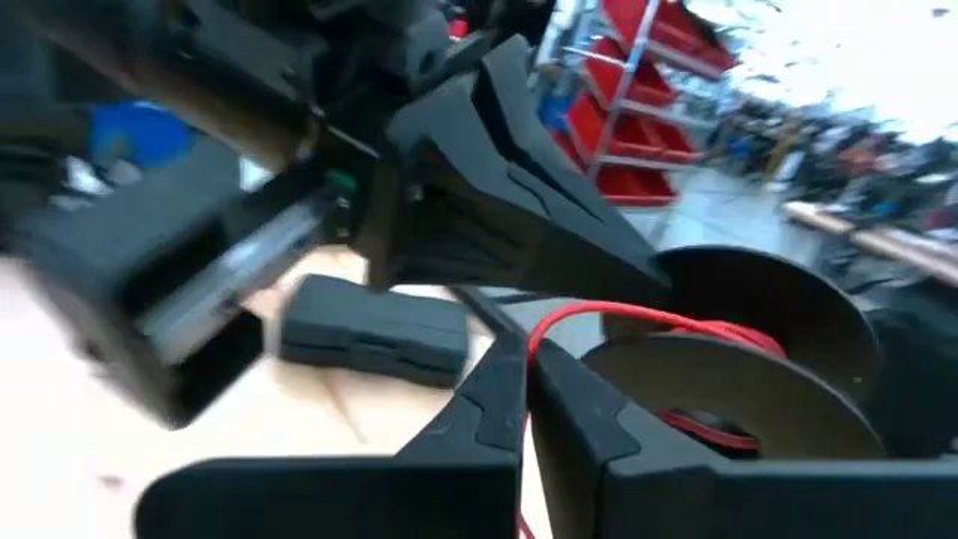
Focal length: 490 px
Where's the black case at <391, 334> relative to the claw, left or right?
left
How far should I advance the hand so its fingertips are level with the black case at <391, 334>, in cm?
25
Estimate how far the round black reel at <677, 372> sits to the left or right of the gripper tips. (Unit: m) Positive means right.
0.03
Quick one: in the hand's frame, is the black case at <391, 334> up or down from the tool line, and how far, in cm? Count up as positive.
-13
